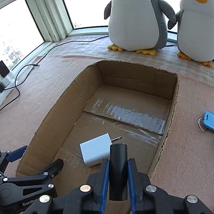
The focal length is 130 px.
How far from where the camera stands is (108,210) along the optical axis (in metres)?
0.140

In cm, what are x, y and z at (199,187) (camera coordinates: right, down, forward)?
(13.3, 11.2, 13.2)

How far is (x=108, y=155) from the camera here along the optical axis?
0.173 m

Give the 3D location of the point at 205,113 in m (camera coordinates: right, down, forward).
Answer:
(0.175, 0.005, 0.193)

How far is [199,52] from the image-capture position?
0.882ft

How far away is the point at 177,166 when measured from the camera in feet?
0.530

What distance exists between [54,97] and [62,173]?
0.188 m

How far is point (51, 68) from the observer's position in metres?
0.417

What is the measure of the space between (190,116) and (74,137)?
21.2 centimetres

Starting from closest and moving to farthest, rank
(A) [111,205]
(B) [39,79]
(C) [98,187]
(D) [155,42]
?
1. (C) [98,187]
2. (A) [111,205]
3. (D) [155,42]
4. (B) [39,79]

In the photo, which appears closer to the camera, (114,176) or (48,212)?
(48,212)

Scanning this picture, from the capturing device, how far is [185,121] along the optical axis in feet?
0.661

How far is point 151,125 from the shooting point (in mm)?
205

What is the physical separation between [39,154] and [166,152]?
7.91 inches

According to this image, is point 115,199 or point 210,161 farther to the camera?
point 210,161

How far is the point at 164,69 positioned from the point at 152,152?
0.692 feet

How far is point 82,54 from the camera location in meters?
0.420
